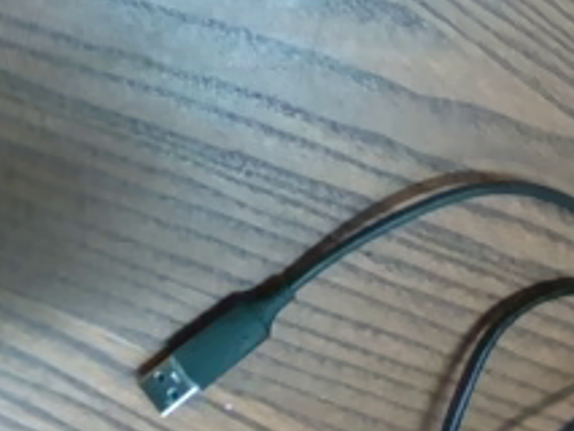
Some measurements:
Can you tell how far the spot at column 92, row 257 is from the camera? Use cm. 23.1 cm, roughly.
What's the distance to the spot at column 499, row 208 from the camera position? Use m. Roughly 0.267 m from the viewpoint.
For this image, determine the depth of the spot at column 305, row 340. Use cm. Around 25.7 cm.
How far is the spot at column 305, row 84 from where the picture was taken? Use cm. Somewhere near 23.8 cm.
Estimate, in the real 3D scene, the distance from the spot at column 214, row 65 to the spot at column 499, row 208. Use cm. Looks like 9.9 cm.
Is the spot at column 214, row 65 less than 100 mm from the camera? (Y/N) N
